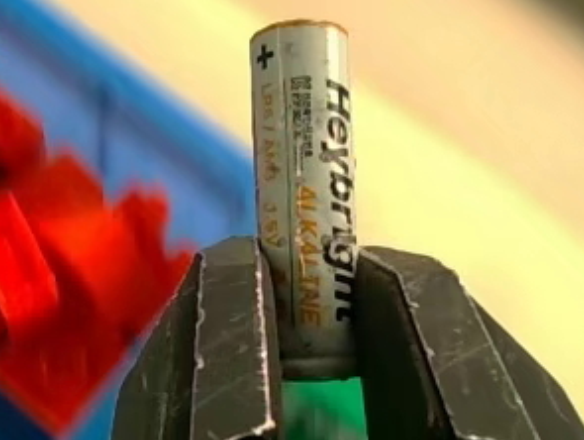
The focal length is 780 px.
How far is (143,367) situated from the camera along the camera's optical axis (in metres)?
0.072

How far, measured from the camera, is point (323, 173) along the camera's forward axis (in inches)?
3.97

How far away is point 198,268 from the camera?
0.298 feet

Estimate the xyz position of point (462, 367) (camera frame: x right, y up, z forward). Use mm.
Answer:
(15, -13, 70)

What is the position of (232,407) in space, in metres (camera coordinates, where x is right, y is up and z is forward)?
(-0.005, -0.016, 0.065)

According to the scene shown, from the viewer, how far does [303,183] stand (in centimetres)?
10.0

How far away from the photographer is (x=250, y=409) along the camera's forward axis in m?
0.064

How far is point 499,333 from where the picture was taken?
7.6cm

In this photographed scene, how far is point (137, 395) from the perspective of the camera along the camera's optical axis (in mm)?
68

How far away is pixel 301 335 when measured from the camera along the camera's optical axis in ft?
0.317

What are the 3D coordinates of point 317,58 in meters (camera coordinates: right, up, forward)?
(0.003, 0.021, 0.103)

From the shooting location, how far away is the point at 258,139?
10.4 cm

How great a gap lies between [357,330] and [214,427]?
38 millimetres
